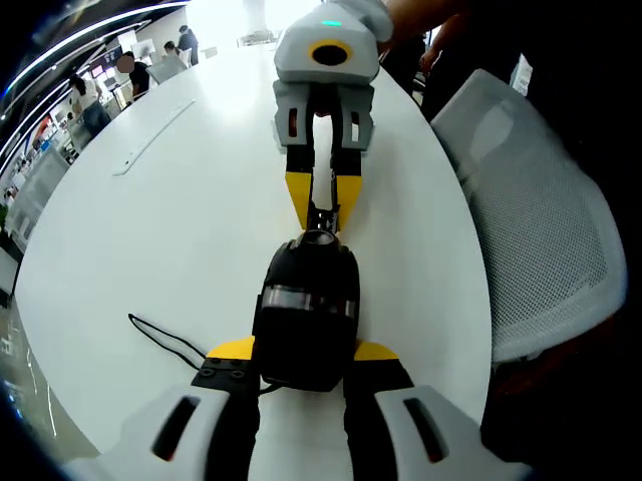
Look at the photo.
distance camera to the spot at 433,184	24.2cm
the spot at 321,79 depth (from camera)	13.8cm
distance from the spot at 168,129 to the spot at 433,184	52.0cm
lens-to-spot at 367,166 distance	25.2cm
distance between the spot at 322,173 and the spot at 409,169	12.2cm
